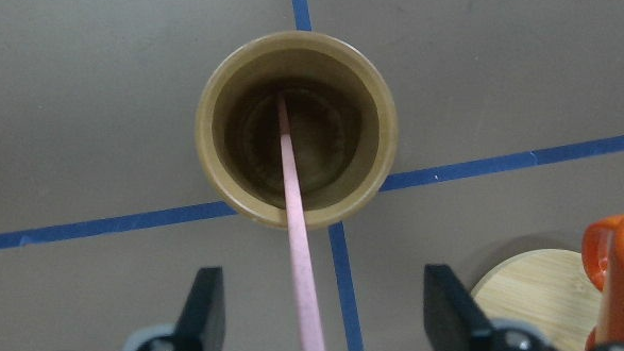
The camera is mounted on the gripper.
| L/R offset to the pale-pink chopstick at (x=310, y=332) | 0.5 centimeters left |
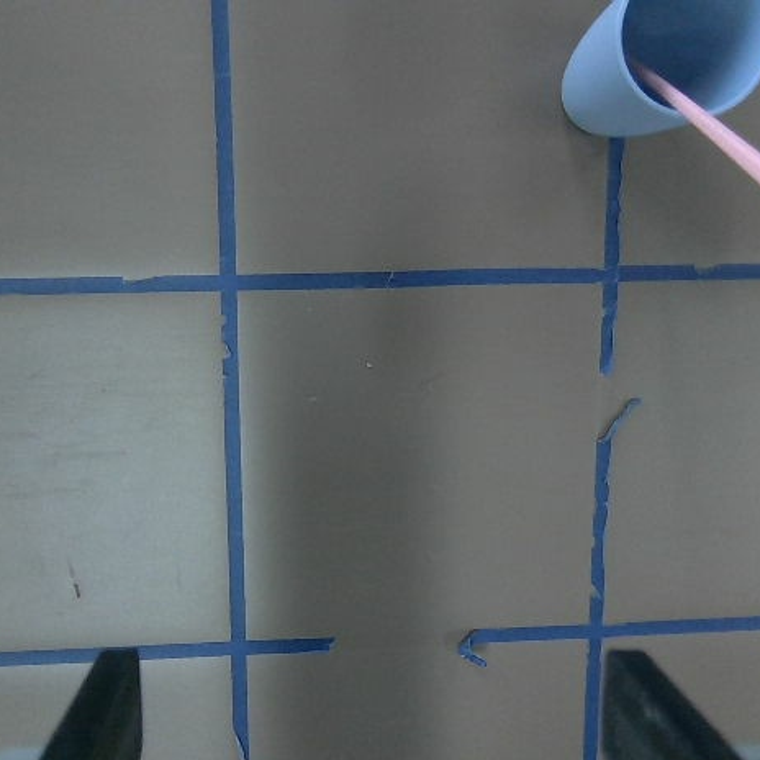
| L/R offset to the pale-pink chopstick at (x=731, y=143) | 16.9 centimeters right |
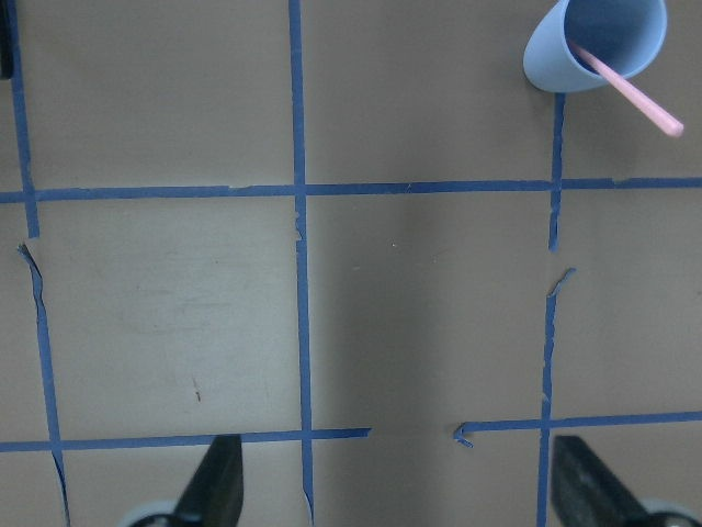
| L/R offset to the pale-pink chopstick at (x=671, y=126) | 17.4 centimeters right |
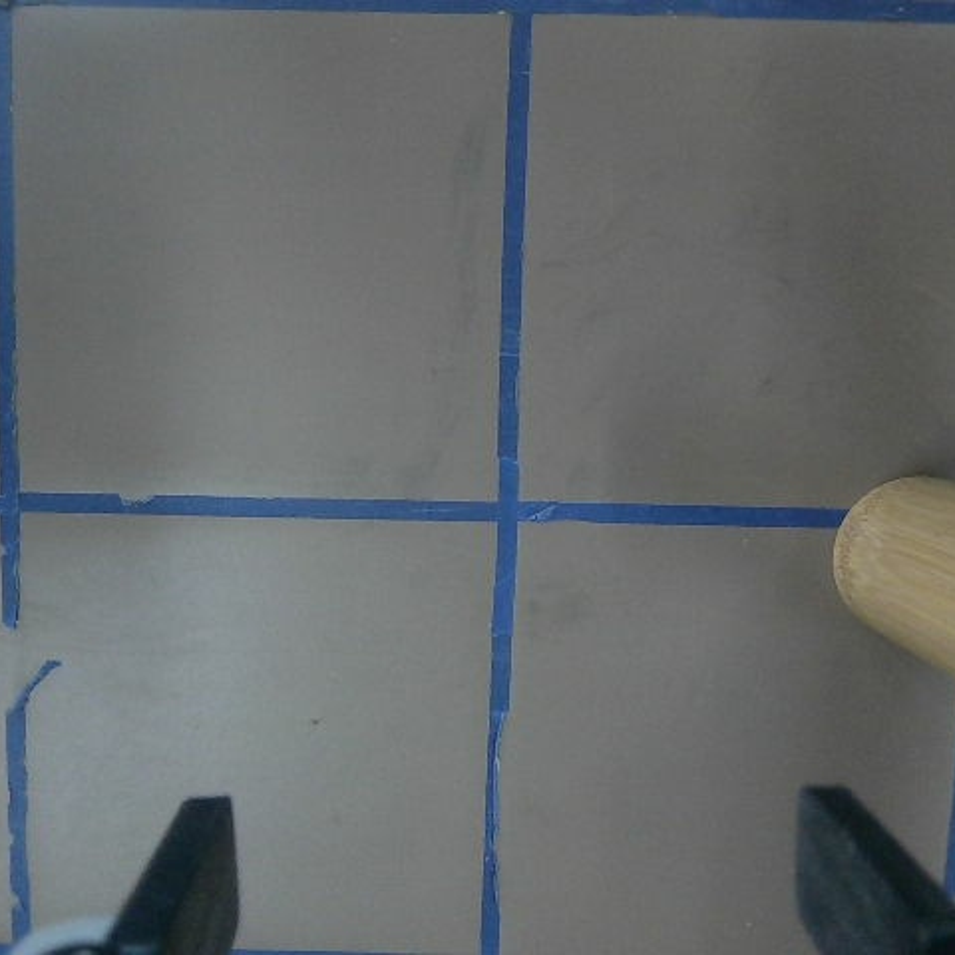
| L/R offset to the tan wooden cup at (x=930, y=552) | 18.5 centimeters right |
